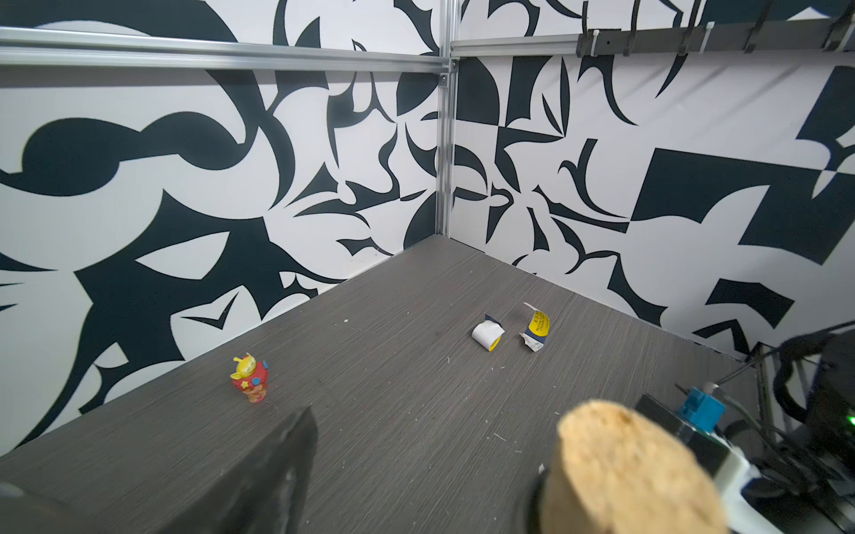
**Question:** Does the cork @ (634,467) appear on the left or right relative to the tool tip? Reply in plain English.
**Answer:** It's right for the cork @ (634,467).

